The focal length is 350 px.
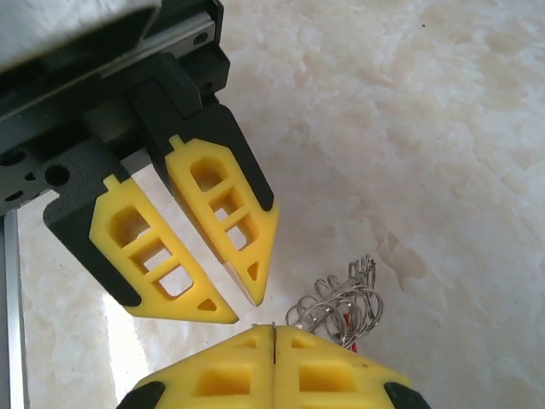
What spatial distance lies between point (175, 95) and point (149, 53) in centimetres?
1.6

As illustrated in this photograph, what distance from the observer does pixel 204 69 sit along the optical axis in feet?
0.451

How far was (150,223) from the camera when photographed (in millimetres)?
108

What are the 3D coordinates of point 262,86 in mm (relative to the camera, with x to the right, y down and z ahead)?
(-10, -119, 357)

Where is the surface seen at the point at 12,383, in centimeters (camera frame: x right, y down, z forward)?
(-17.8, 12.3, 23.5)

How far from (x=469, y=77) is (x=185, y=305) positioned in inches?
14.20

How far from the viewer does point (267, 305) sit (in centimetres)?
25.1

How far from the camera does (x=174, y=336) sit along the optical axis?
24.4 centimetres

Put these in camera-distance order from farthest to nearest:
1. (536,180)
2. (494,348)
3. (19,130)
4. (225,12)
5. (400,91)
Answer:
(225,12), (400,91), (536,180), (494,348), (19,130)

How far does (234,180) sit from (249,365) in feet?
0.213

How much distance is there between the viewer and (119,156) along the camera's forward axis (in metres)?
0.138

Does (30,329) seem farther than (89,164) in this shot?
Yes

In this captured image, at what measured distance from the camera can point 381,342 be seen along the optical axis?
23.5 centimetres

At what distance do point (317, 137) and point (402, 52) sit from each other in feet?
0.478

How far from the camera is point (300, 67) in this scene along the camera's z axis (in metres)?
0.367

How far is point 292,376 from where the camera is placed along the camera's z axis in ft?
0.214

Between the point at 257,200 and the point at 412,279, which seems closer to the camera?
the point at 257,200

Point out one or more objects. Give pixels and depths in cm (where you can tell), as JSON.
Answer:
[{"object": "grey rail", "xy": [3, 306], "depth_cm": 26.2}, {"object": "marbled table", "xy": [434, 128], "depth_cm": 31.9}, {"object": "keyring", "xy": [340, 301]}]
